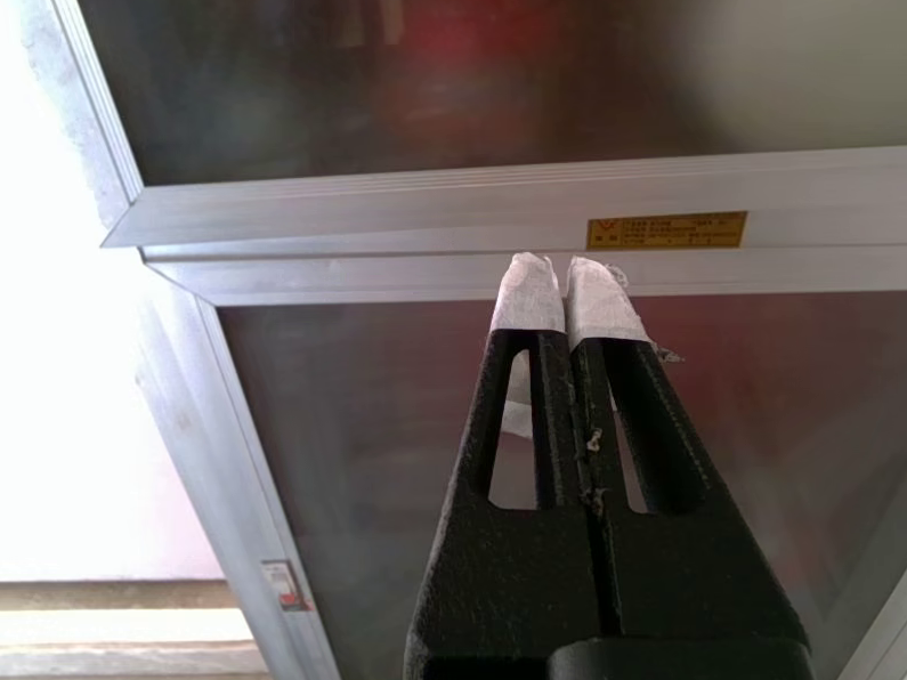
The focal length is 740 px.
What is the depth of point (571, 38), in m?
0.357
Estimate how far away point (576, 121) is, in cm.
38.5
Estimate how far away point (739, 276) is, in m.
0.444
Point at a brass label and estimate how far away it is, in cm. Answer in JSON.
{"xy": [666, 231], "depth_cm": 42.2}
